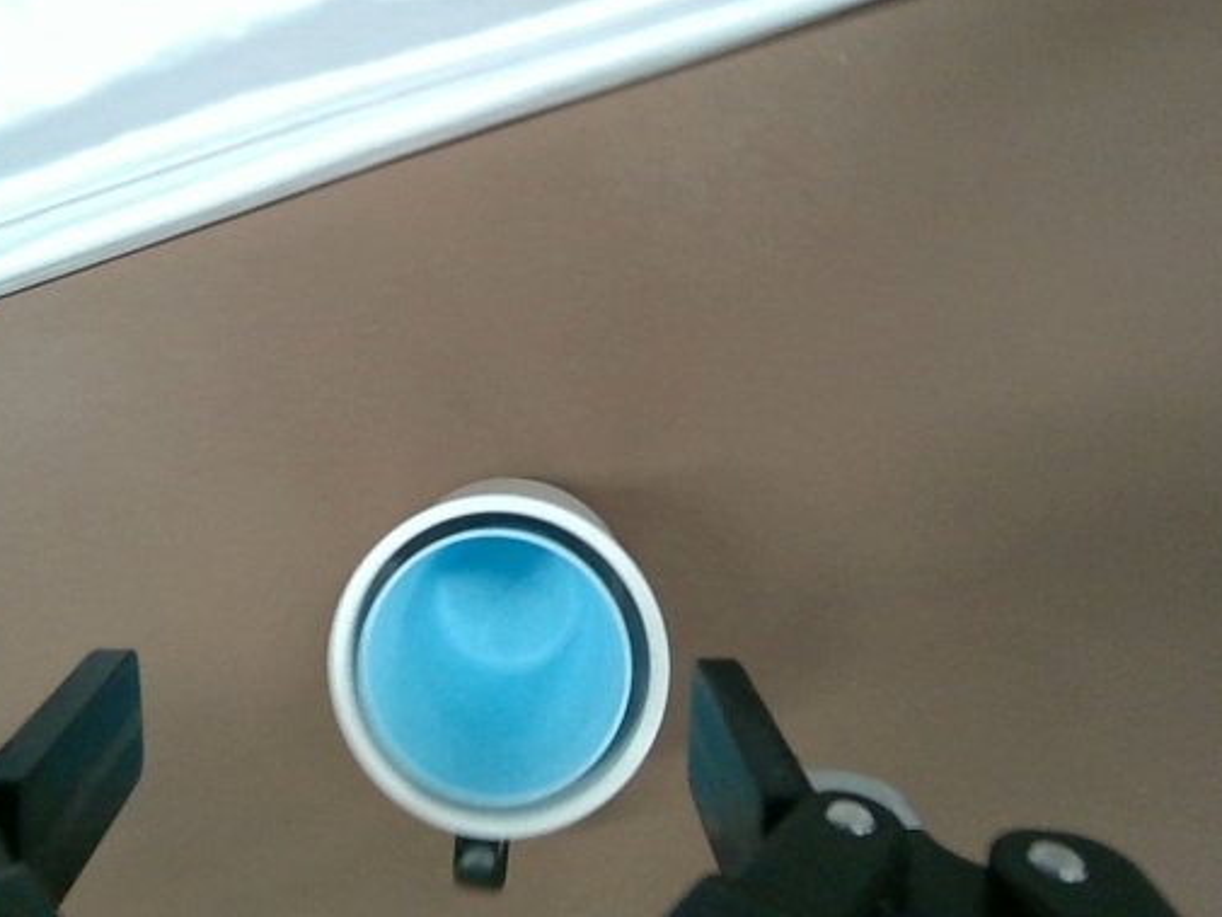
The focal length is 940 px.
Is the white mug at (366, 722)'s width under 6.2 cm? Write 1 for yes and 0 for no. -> 0
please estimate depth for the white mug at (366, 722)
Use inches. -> around 10 in
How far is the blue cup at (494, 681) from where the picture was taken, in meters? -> around 0.33 m
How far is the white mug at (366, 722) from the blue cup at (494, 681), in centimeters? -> around 7 cm
